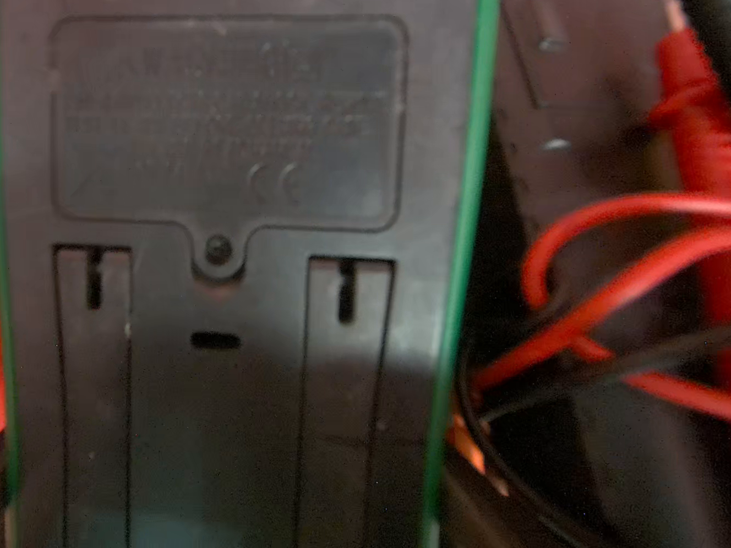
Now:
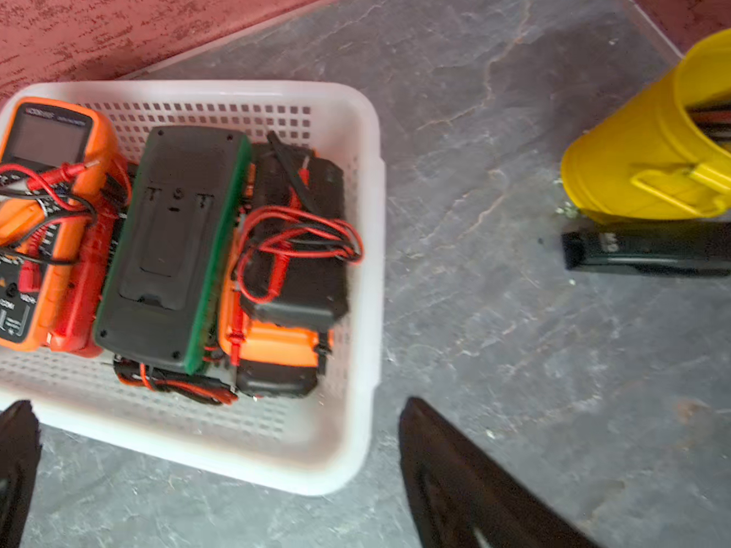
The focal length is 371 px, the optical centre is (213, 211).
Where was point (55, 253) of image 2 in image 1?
out of view
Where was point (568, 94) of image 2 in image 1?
out of view
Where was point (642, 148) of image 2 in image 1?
out of view
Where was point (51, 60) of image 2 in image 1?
out of view
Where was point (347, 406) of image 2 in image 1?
out of view
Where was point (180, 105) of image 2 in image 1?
out of view
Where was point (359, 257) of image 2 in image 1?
out of view
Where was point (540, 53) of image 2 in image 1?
out of view
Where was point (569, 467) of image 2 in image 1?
out of view
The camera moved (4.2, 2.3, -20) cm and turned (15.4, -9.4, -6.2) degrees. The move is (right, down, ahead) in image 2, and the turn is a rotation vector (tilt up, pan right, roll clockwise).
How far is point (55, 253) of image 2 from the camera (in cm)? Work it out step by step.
In image 1: out of view, so can't triangulate
Depth ≈ 26.2 cm
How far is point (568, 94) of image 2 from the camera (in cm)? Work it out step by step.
In image 1: out of view, so can't triangulate
Depth ≈ 35.1 cm
